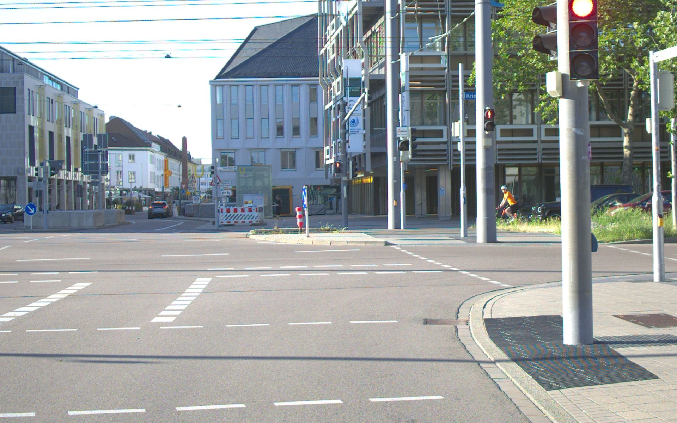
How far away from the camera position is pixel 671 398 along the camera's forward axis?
8448 mm

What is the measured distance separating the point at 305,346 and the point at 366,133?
5560 cm

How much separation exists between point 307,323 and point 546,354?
3.42 metres

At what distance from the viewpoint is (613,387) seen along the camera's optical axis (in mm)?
9082

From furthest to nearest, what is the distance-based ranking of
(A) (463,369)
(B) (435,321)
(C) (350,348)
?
(B) (435,321) → (C) (350,348) → (A) (463,369)

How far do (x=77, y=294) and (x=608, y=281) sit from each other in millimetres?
8261

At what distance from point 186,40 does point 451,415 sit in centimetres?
2706

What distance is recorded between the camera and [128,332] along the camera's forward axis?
1278 cm

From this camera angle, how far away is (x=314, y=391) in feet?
29.8

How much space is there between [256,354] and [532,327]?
135 inches

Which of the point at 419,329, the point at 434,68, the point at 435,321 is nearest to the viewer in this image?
the point at 419,329

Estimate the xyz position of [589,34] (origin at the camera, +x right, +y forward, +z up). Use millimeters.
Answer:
(11997, 57288, 8124)

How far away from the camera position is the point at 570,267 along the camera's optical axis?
22631 mm

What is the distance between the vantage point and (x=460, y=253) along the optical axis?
2574 centimetres

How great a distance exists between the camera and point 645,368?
9790 mm

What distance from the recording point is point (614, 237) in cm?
2999

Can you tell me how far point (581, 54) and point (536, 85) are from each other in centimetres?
325

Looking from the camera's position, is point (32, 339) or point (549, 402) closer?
point (549, 402)

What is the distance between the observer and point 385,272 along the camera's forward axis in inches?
837

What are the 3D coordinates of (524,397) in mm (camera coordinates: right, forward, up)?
(1384, 8902, -1390)

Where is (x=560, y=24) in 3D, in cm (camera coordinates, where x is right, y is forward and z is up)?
(1112, 6007, 902)

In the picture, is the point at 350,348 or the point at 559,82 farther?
the point at 559,82

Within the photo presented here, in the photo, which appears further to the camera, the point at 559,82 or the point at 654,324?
the point at 559,82
